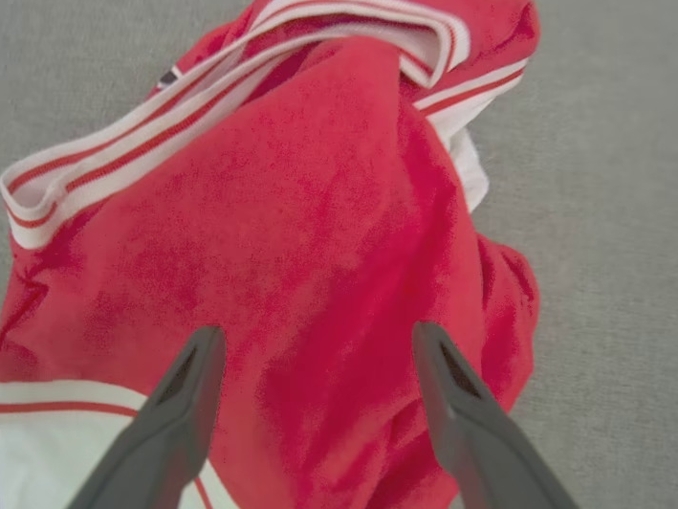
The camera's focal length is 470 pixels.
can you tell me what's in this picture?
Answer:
a crumpled red garment with striped white trim lies on a grey fabric surface, with two dark gripper fingers reaching in from the bottom.
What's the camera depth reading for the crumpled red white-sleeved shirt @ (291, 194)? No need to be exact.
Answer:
That's 6 inches.
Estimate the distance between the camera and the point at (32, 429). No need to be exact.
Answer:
The depth is 7 inches.
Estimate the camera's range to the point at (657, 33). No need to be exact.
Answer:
Roughly 11 inches.
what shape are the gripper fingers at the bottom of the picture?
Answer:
they're long and tapered, angling in toward each other with narrow, blunt tips.
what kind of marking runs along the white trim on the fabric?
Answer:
thin red stripes
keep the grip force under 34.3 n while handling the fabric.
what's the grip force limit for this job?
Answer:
34.3 n
